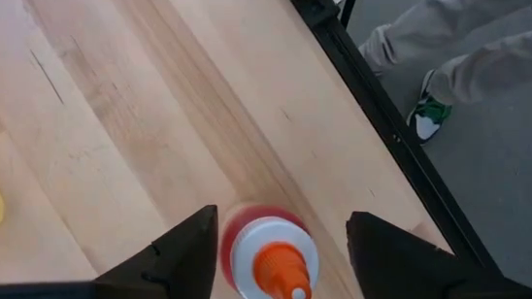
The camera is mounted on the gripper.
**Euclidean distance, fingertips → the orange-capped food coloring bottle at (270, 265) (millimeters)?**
Approx. 26 mm

